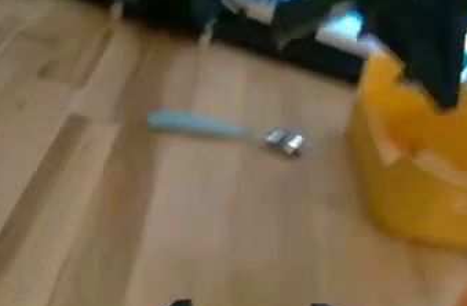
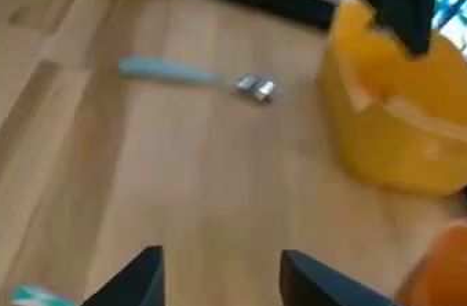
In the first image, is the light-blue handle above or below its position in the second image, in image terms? Below
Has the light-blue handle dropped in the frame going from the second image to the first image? Yes
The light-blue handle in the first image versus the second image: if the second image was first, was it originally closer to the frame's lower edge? No
